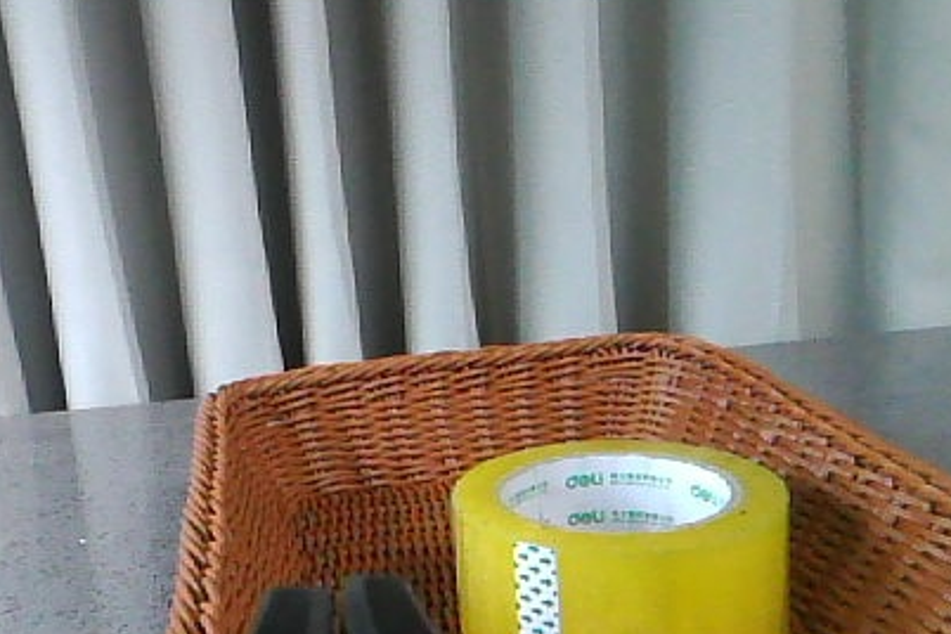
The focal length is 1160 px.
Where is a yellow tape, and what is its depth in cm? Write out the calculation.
Location: (620, 561)
Edges: (460, 568), (786, 568)
Span in pixels = 786 - 460 = 326 px
True span ≈ 10.2 cm
Depth = focal length * true span / span in pixels = 1160 * 10.2 / 326 = 36.3 cm
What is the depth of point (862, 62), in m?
0.759
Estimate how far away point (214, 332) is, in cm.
79.4
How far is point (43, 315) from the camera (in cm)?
80.1
